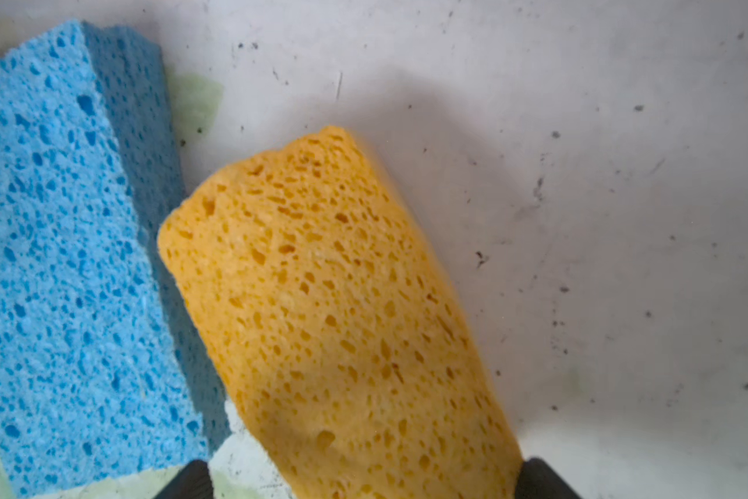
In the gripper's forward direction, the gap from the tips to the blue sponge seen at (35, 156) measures 5.2 cm.
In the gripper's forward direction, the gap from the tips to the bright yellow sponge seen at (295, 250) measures 2.7 cm.
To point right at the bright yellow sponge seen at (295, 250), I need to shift 1.6 cm left and 4.5 cm up.
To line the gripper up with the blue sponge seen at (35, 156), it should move 9.3 cm left and 6.1 cm up.
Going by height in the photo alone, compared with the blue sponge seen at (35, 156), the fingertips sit lower.
